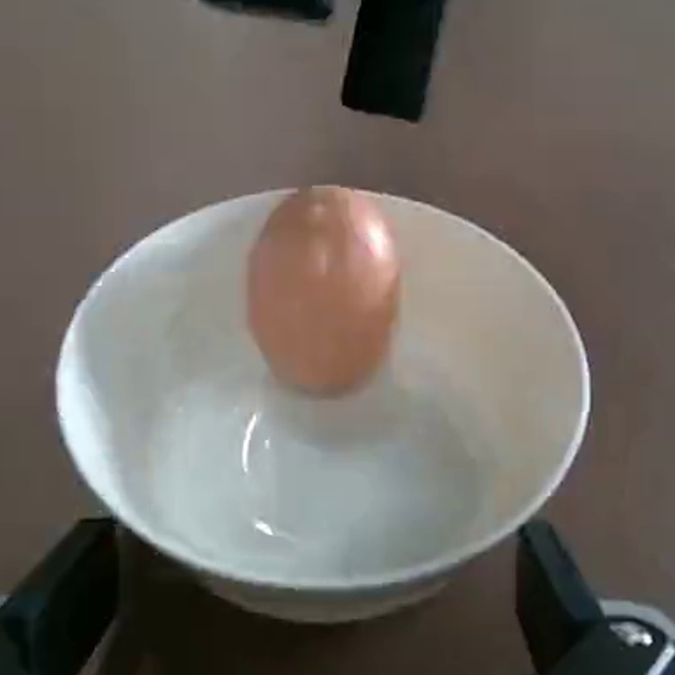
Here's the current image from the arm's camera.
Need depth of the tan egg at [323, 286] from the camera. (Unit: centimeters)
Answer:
roughly 17.6 centimeters
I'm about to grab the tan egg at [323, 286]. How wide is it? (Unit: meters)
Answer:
roughly 0.042 meters
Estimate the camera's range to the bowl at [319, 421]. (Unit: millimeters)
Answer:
roughly 192 millimeters
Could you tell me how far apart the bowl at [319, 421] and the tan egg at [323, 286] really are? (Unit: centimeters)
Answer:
roughly 4.1 centimeters
